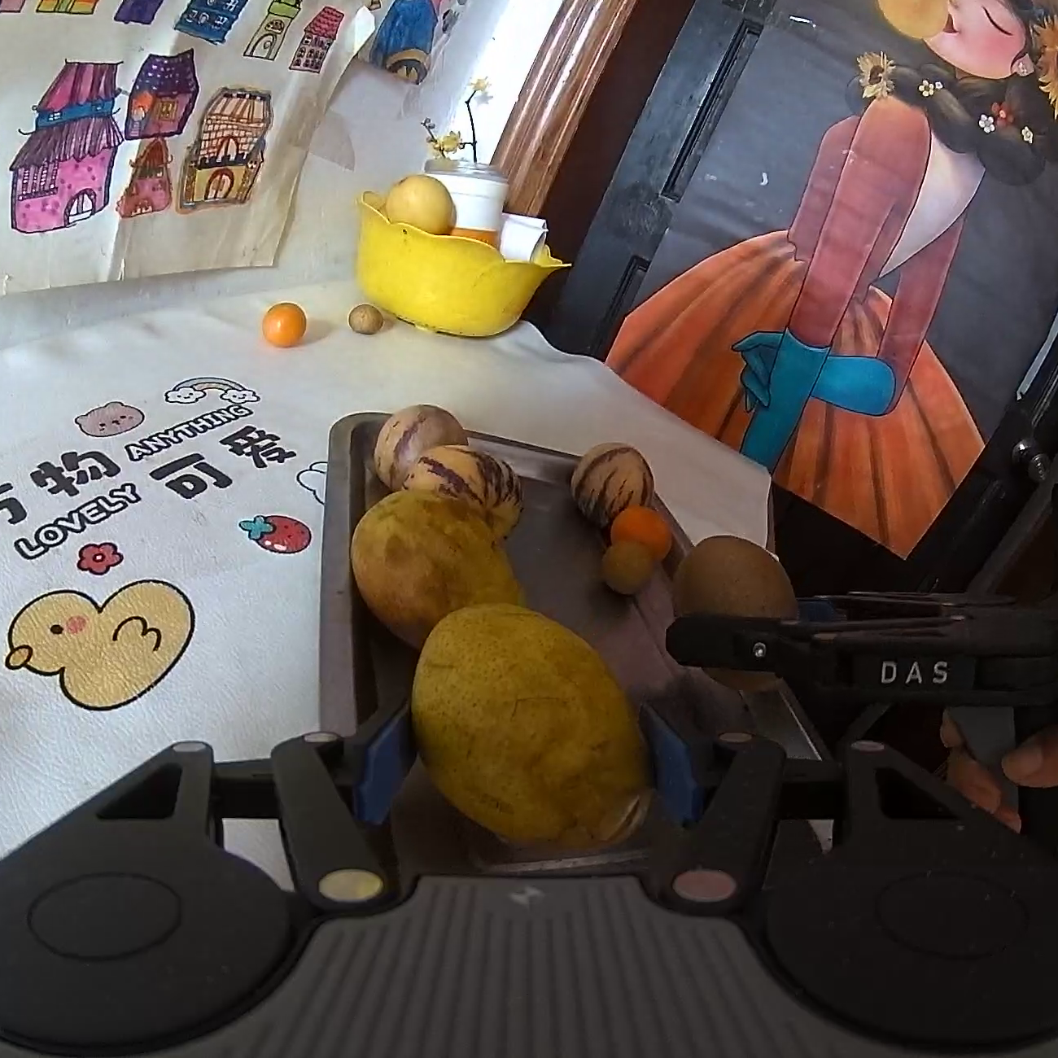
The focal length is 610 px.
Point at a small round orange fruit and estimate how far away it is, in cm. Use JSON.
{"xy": [645, 526], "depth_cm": 31.7}
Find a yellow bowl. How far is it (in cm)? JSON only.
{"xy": [447, 284], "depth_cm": 47.6}
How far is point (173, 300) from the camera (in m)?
0.382
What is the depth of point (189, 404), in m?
0.293
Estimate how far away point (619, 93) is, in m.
0.564
